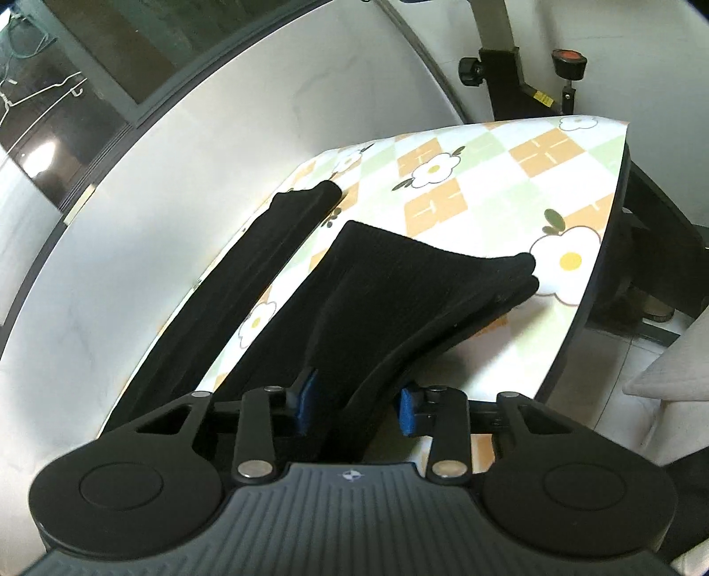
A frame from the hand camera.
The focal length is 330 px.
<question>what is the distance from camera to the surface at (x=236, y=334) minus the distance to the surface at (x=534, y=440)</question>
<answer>10 in</answer>
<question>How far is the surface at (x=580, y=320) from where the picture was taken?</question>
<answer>5 in</answer>
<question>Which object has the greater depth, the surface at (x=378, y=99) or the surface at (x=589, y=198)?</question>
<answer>The surface at (x=378, y=99)</answer>
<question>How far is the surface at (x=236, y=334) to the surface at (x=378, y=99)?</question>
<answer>23 in</answer>
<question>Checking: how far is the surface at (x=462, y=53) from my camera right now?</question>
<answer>21 in</answer>
